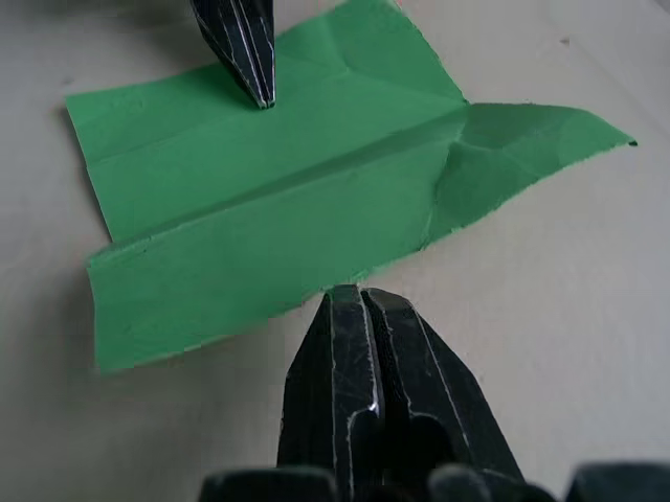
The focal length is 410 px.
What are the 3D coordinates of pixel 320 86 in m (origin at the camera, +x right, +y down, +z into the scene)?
(-0.006, -0.069, 0.172)

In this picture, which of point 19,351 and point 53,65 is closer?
point 19,351

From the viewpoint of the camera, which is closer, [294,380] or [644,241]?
[294,380]

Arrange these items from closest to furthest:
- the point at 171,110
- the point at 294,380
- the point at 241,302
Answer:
the point at 294,380 → the point at 241,302 → the point at 171,110

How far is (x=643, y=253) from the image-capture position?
142 millimetres

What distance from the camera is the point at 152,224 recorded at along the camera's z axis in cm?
13.7

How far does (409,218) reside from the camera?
0.128 metres

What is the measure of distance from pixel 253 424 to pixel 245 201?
0.227ft

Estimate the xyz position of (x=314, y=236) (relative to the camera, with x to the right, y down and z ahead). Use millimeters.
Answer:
(-6, -4, 125)

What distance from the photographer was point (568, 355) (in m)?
0.124

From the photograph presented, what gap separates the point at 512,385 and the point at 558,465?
0.075ft

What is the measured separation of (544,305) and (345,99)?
4.31 inches

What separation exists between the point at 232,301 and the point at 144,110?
0.330ft

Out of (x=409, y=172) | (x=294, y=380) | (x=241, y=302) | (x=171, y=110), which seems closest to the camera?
(x=294, y=380)

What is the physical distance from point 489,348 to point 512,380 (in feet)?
0.035

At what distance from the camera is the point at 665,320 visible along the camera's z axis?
131 mm

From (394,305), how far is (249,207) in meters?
0.072

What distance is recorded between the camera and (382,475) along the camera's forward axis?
0.061 meters

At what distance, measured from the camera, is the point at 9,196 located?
5.79 inches

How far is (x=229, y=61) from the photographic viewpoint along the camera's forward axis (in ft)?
0.516

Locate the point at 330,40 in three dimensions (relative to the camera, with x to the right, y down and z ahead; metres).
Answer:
(-0.002, -0.095, 0.186)

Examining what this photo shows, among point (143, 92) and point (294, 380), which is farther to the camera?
point (143, 92)

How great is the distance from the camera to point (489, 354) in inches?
4.87
